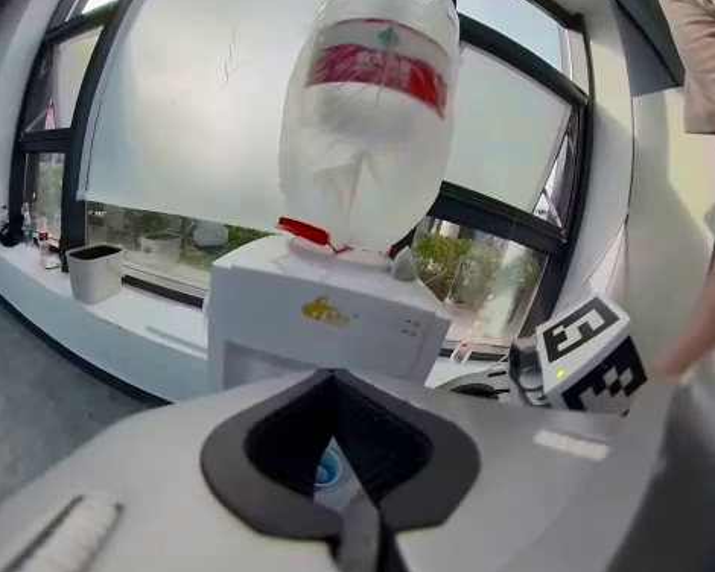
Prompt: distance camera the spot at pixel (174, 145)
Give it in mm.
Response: Roughly 698 mm.

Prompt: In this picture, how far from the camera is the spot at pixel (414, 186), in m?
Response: It's about 0.288 m away.

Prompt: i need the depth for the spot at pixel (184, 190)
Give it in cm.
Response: 77.7 cm or so.

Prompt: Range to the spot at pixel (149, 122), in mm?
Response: Estimated at 635 mm.

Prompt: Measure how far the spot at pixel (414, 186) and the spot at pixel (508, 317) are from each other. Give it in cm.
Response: 124.9 cm or so.

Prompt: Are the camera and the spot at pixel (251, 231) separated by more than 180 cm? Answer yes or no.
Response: no

